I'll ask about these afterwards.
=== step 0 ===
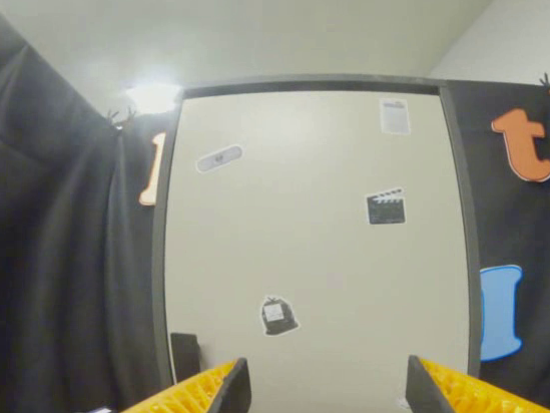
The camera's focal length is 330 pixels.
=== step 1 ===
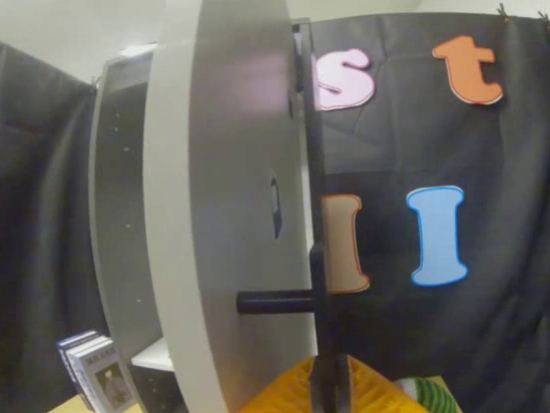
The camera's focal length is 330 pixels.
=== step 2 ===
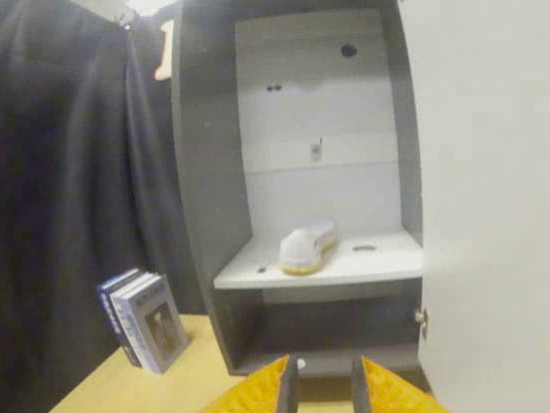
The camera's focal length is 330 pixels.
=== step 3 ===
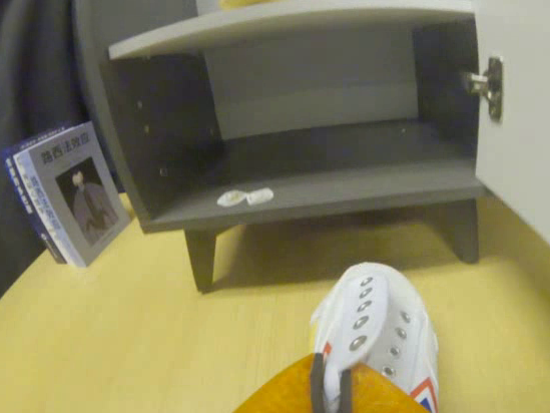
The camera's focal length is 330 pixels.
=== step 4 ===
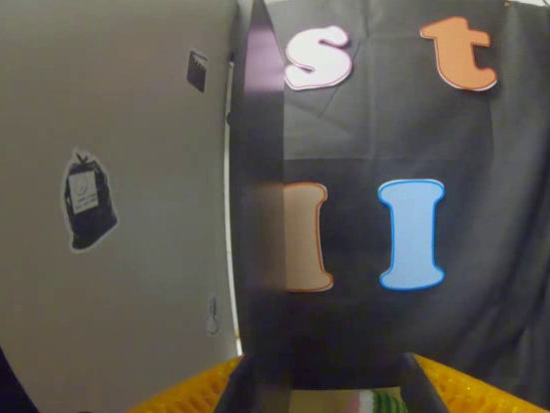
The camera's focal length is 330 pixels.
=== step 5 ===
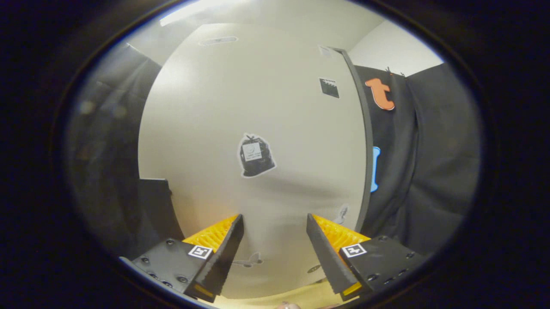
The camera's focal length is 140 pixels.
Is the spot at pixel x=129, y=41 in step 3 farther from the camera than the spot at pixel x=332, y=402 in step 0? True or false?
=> false
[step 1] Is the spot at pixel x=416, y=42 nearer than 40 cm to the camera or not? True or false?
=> false
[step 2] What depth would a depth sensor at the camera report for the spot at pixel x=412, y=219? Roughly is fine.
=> approximately 59 cm
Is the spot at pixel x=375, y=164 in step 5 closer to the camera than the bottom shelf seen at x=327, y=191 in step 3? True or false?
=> false
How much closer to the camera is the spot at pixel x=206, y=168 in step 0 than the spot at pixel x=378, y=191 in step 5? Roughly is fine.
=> 29 cm
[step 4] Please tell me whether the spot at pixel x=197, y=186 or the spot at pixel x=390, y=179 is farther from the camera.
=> the spot at pixel x=390, y=179
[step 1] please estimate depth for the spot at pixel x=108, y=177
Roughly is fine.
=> approximately 52 cm
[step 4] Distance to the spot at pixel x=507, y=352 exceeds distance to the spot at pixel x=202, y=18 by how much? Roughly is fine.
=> approximately 40 cm
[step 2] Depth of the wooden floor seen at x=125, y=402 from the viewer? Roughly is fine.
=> approximately 55 cm
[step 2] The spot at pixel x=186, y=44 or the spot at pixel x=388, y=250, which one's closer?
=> the spot at pixel x=186, y=44
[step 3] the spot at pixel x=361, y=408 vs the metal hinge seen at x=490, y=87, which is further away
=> the metal hinge seen at x=490, y=87
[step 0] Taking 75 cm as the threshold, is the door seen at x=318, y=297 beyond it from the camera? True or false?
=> false
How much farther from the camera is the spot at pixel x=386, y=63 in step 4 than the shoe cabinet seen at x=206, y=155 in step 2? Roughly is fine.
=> 23 cm
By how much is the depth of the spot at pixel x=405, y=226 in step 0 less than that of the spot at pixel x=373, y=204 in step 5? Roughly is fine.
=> 35 cm
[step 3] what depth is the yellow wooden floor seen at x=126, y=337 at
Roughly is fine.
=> approximately 34 cm
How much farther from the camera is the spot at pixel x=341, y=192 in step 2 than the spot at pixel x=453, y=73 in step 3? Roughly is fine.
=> 39 cm
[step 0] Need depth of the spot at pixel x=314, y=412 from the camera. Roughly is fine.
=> approximately 29 cm
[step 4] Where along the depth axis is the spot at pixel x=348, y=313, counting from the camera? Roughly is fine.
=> approximately 82 cm
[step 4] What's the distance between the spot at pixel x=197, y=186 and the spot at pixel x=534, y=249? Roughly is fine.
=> approximately 82 cm
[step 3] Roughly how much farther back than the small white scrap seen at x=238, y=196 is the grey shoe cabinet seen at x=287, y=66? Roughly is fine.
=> approximately 17 cm
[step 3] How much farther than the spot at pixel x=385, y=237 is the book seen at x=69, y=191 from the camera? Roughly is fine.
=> approximately 7 cm
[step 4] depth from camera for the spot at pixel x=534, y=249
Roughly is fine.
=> approximately 65 cm
